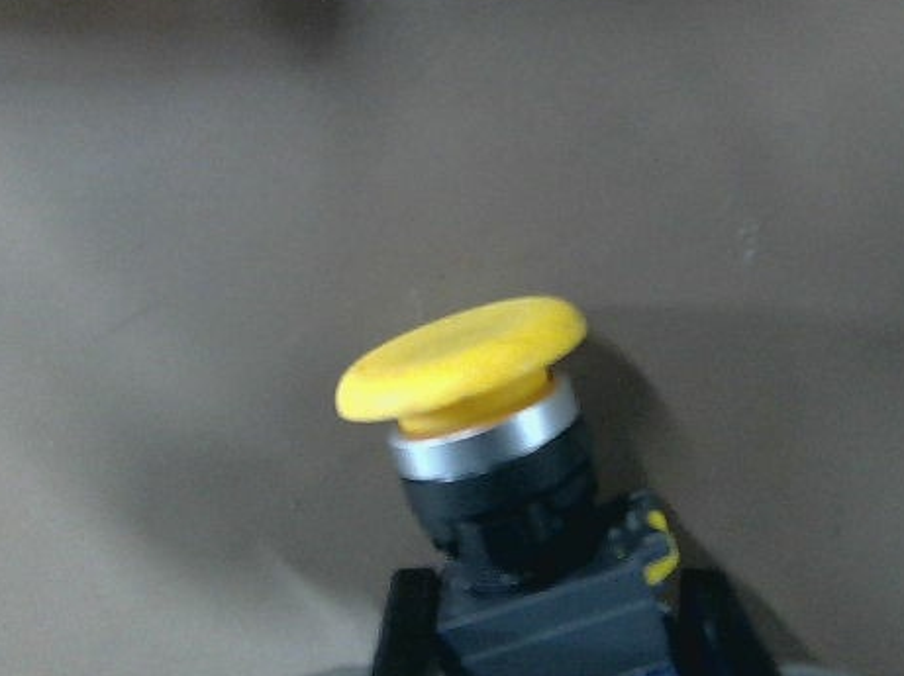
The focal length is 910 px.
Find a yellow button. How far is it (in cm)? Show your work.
Pixel: (459, 373)
Edge pixels: (338, 410), (583, 334)
Size in pixels = √((583 - 338)² + (410 - 334)²) = 257 px
Actual size ≈ 4.0 cm
Distance from the camera = focal length · actual size / size in pixels = 910 · 4.0 / 257 = 14.2 cm
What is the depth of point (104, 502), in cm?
15.8
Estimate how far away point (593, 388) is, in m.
0.157
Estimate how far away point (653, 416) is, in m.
0.158
